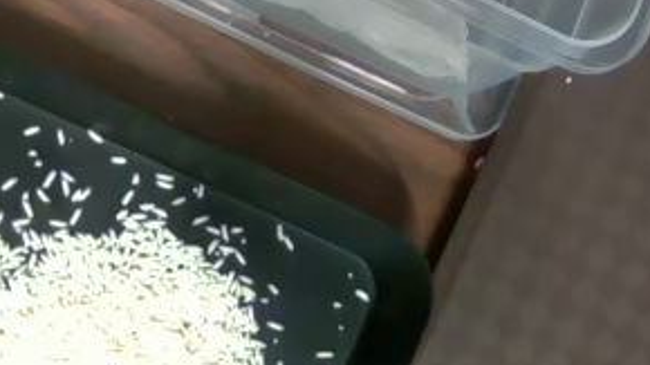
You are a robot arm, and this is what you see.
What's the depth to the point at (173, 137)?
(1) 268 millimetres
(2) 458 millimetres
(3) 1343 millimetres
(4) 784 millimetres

1

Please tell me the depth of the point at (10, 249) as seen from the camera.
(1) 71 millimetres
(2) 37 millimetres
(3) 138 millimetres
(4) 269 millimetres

4

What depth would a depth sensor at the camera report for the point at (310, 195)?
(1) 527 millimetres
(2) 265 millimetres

2

